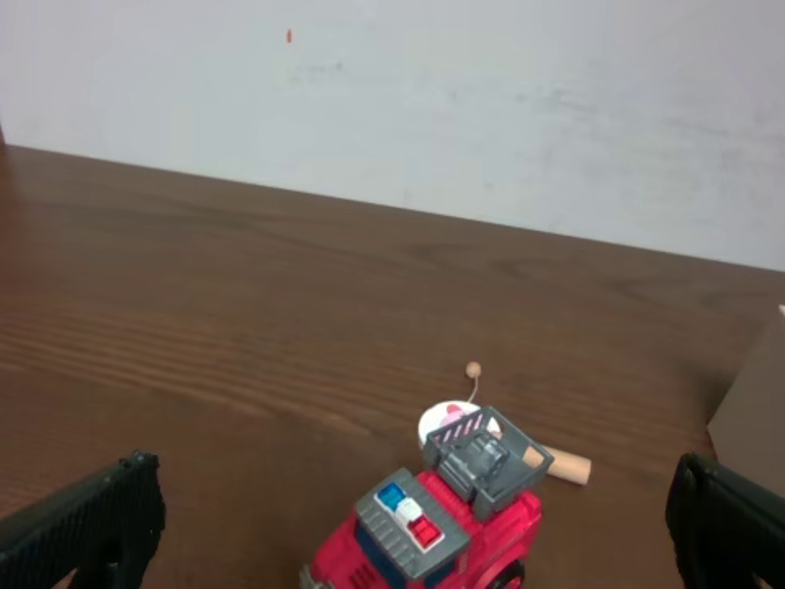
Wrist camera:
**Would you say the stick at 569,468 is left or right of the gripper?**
Right, I think.

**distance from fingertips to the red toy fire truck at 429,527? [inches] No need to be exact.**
Around 4 in, I'd say.

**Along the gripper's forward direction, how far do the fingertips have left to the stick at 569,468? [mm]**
Roughly 158 mm.

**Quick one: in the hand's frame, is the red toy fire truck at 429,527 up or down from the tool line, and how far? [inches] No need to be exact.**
It's 4 in down.

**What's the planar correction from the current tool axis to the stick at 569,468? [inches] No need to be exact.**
It's 4 in right and 6 in down in the gripper's frame.

